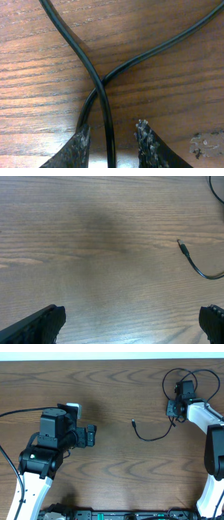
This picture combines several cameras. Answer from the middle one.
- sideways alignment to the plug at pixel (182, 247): Right 12.1 cm
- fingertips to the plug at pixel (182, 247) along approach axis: 27.8 cm
